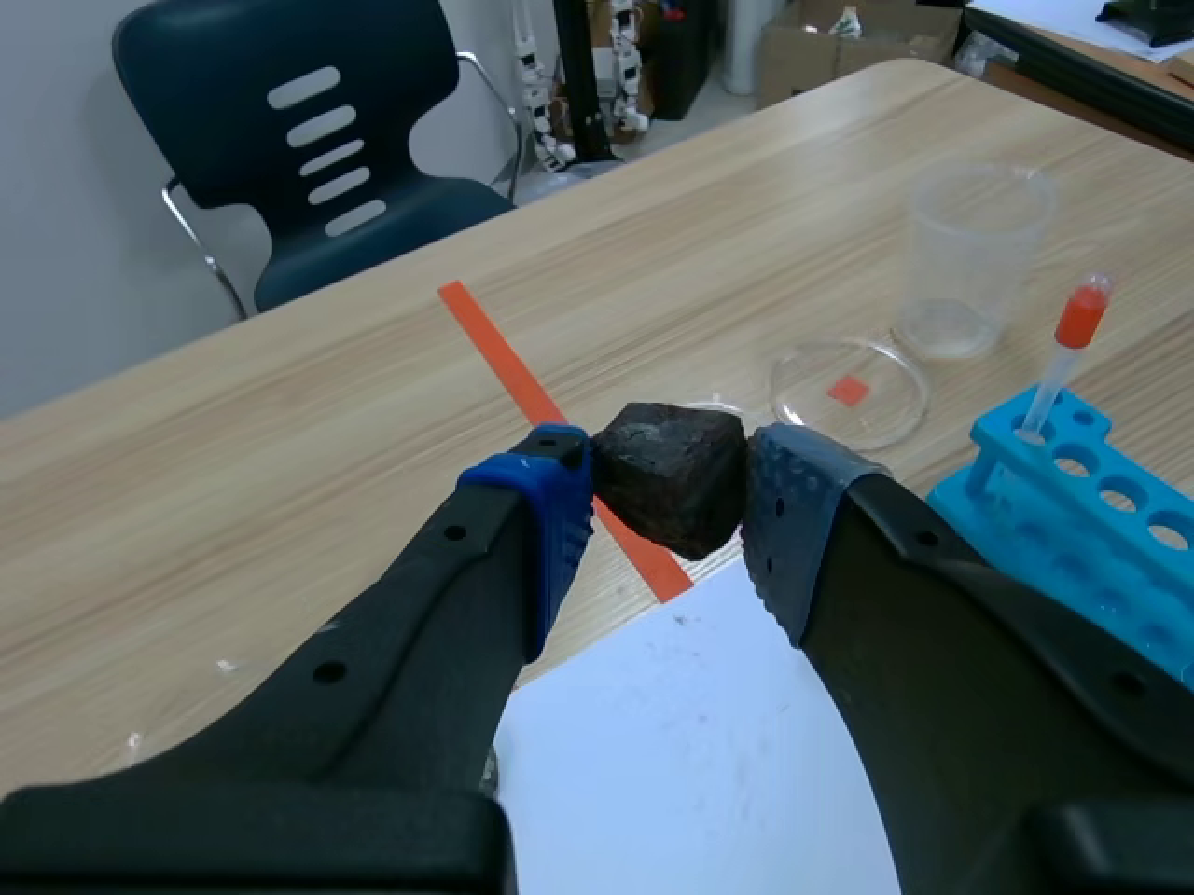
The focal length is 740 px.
Does the mineral measure wider than 4 cm across?
A: No
B: Yes
Answer:
A
Find the distance between the mineral and the camera.
A: 27 cm
B: 13 cm
Answer:
B
